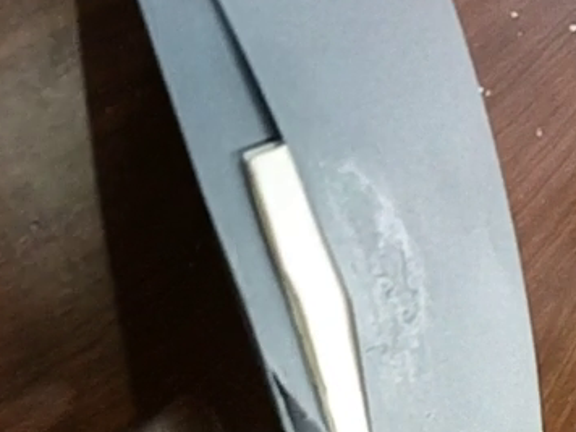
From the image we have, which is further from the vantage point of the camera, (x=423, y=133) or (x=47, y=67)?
(x=423, y=133)

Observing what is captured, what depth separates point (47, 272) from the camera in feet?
0.336

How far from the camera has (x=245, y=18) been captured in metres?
0.127

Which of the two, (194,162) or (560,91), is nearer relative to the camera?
(194,162)

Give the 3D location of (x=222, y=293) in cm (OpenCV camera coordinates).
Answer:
(-1.5, 1.8, 12.6)

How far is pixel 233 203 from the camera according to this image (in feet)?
0.412

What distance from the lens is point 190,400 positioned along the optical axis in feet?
0.394

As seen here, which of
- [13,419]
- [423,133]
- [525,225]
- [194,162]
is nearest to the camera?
[13,419]

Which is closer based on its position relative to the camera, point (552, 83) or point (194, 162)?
point (194, 162)

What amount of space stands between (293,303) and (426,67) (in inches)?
3.34

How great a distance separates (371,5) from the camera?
15.1 cm

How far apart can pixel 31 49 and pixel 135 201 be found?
39 mm

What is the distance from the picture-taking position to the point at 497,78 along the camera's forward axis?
0.192 meters

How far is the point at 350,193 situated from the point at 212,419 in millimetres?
67

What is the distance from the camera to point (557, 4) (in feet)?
0.754

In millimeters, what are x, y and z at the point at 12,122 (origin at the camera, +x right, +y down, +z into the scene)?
(-55, -18, 98)

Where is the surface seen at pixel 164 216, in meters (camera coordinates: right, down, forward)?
(-0.027, 0.000, 0.117)

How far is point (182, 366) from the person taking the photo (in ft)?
0.391

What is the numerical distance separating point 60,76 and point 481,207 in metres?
0.136

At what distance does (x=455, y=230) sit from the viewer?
168 millimetres

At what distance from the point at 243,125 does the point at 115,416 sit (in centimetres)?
7.3

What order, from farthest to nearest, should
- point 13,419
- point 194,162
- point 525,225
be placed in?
point 525,225 → point 194,162 → point 13,419

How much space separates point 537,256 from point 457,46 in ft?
0.299
